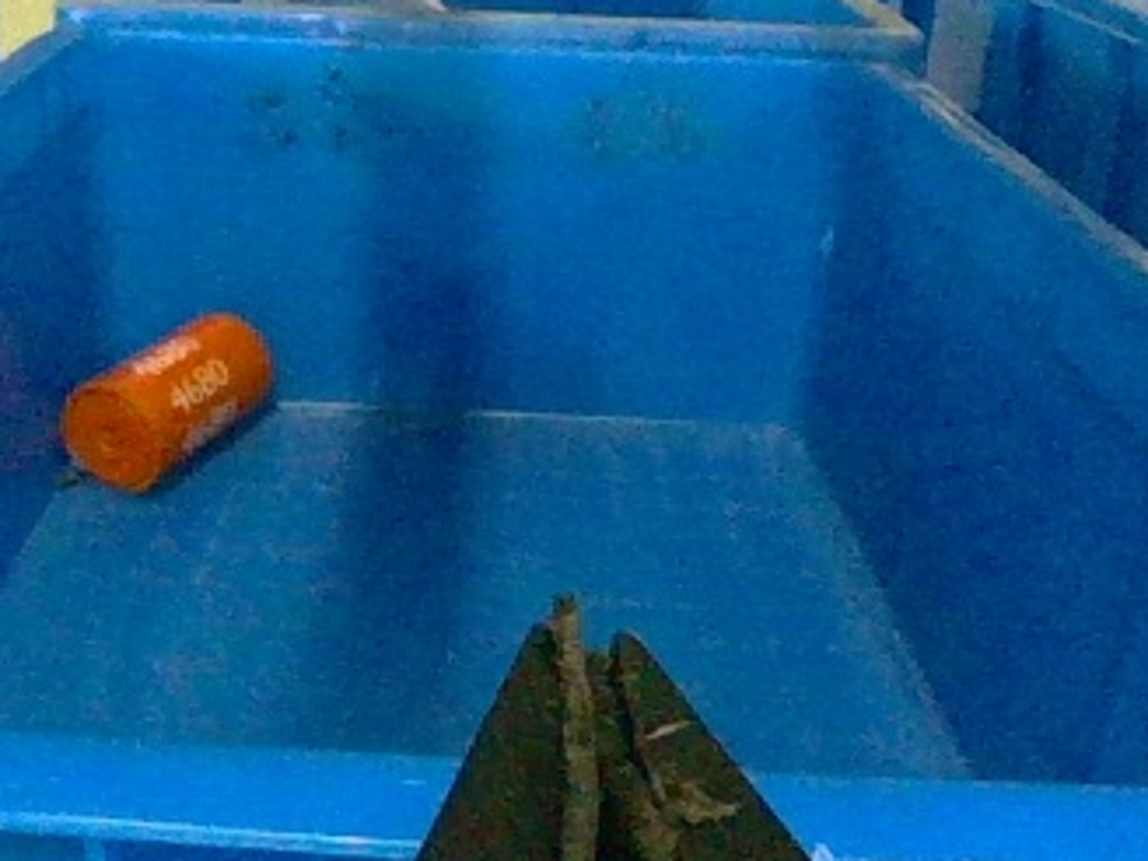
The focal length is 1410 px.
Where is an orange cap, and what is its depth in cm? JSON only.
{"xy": [187, 390], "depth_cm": 53.2}
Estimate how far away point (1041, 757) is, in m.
0.348
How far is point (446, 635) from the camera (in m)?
0.464
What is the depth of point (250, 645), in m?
0.454
